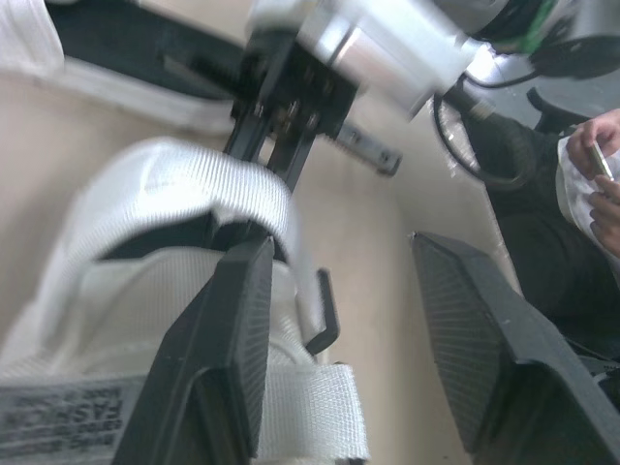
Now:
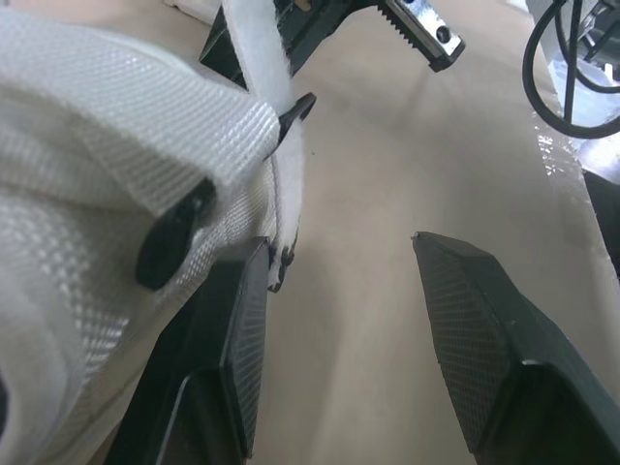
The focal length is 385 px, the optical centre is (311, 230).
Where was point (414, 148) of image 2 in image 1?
[360, 202]
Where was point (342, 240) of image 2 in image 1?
[338, 318]
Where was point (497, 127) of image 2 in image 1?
[413, 152]
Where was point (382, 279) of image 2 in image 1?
[372, 341]
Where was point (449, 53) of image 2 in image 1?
[391, 170]
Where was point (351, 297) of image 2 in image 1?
[358, 364]
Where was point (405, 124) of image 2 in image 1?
[347, 176]
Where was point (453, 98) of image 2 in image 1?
[375, 129]
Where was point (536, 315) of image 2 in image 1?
on the gripper
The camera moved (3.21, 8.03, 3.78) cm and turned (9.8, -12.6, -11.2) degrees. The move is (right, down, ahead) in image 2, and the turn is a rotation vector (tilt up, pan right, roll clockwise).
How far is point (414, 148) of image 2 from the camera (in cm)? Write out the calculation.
Match in image 1: (360, 202)
Lens distortion: small
Corrected for the turn = (360, 202) rotated by (-9.8, 12.6, 11.2) degrees = (448, 287)
Shift in y = 287 − 148 = 139 px
Pixels from centre = 287 − 230 = 57 px
Depth = (focal length × move down − pixels from centre × move ahead) ÷ shift = (385 × 8.03 − 57 × 3.78) ÷ 139 = (3091.55 − 215.46) ÷ 139 = 2876.09 ÷ 139 = 20.7 cm
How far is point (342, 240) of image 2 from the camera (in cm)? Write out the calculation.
Match in image 1: (338, 318)
Lens distortion: small
Corrected for the turn = (338, 318) rotated by (-9.8, 12.6, 11.2) degrees = (403, 408)
Shift in y = 408 − 240 = 168 px
Pixels from centre = 408 − 230 = 178 px
Depth = (focal length × move down − pixels from centre × move ahead) ÷ shift = (385 × 8.03 − 178 × 3.78) ÷ 168 = (3091.55 − 672.84) ÷ 168 = 2418.71 ÷ 168 = 14.4 cm
